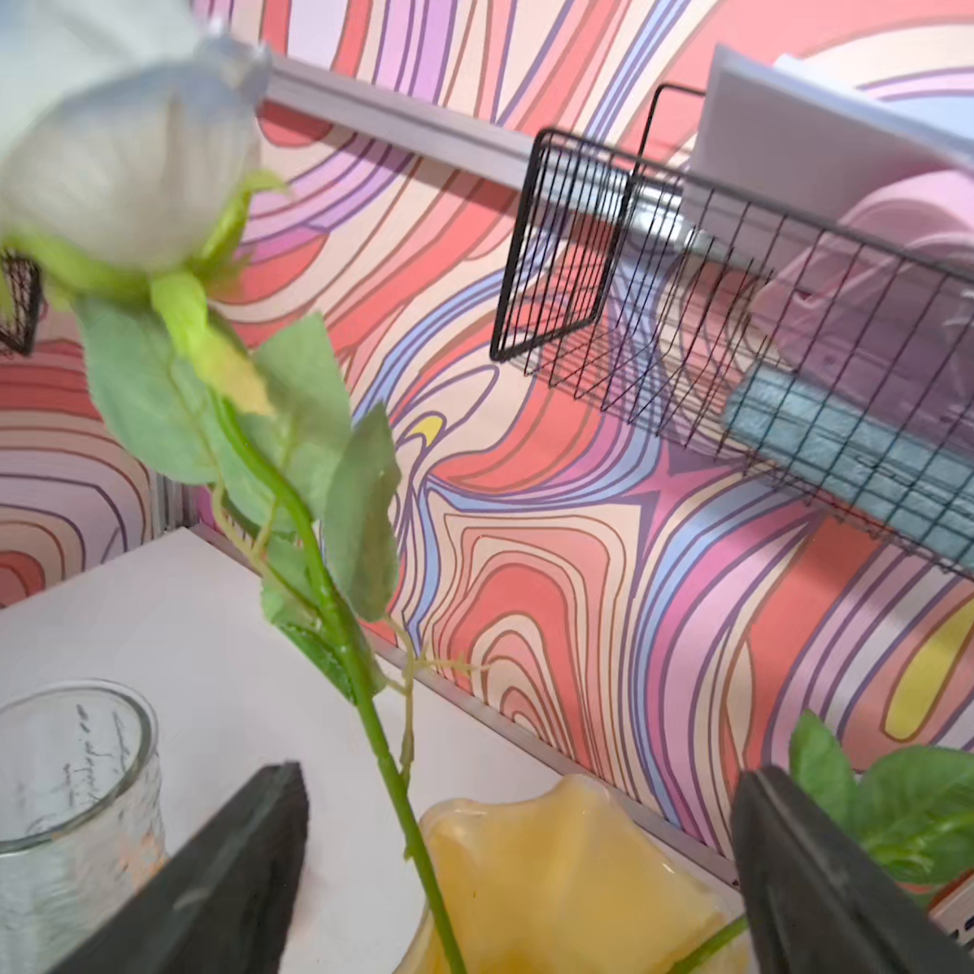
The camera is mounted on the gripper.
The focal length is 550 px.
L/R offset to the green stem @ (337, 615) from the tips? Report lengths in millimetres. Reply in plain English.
To be in line with the green stem @ (337, 615), the fingertips should slide 58 mm left.

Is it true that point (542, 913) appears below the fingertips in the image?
Yes.

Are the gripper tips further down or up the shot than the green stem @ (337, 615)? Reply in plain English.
In the shot, the gripper tips appear further down.

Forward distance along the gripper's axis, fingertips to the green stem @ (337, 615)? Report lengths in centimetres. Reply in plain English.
The fingertips would come level with the green stem @ (337, 615) after a forward move of 6.5 cm.

